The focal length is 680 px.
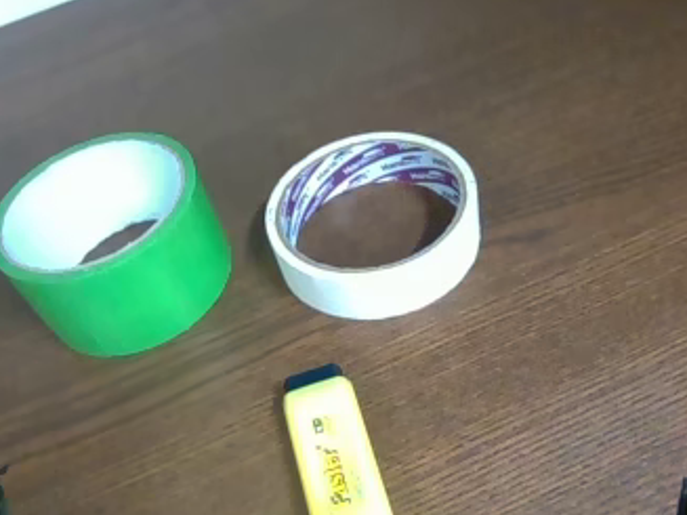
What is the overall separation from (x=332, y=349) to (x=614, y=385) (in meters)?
0.10

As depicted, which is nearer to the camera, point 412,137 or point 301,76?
point 412,137

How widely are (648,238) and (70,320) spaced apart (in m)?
0.24

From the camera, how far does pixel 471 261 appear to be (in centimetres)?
28.6

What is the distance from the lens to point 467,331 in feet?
0.87

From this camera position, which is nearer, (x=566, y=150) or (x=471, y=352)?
(x=471, y=352)

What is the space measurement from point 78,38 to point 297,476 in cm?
40.0

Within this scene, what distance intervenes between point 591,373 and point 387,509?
8.9cm

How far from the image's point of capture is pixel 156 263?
0.869 feet

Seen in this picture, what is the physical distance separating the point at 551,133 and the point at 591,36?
8.9 cm

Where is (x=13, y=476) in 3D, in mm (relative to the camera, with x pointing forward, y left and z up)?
(260, 126, -84)

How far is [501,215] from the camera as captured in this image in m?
0.30

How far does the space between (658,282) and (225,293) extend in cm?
17.9

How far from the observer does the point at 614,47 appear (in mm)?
373

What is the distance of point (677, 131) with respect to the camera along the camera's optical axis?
31.8 cm

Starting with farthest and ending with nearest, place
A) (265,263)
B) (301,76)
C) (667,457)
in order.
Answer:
(301,76), (265,263), (667,457)

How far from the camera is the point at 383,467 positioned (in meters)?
0.23

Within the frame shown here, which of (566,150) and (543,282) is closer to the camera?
(543,282)

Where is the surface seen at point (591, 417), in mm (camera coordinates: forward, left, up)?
(231, -85, -55)

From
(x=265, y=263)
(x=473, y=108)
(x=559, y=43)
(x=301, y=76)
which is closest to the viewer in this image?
(x=265, y=263)

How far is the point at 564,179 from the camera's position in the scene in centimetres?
31.1

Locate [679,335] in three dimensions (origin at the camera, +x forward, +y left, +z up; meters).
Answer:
(0.246, -0.123, -0.028)

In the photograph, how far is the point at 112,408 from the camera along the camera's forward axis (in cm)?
27.3
